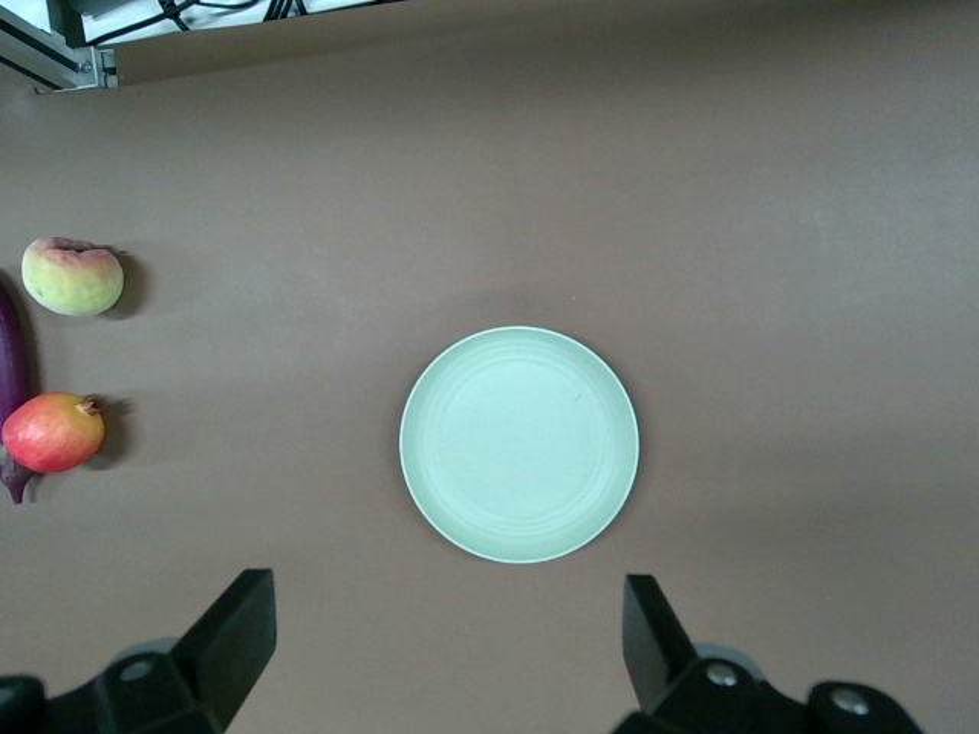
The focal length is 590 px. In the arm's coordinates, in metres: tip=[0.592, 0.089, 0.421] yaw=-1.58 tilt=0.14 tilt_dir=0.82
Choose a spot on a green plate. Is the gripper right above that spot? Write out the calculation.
Green plate: pixel (519, 444)
Where the gripper would land: (523, 421)
Error right in the image ≈ -0.005 m
Error up in the image ≈ -0.022 m
Image right, in the arm's axes = (cos(yaw), sin(yaw)) = (cos(-1.58), sin(-1.58)) = (-0.009, -1.000)
Image up, in the arm's axes = (-sin(yaw), cos(yaw)) = (1.000, -0.009)
Move = error right × image right + error up × image up = -0.005 × (-0.009, -1.000) + (-0.022) × (1.000, -0.009) = (-0.022, 0.005) m
New position = tip + move = (0.592, 0.089) + (-0.022, 0.005) = (0.570, 0.094) m
Distance to move = √((-0.022)² + 0.005²) = 0.023 m
Lined up (within 0.02 m)? 0.023 ≥ 0.02, so no
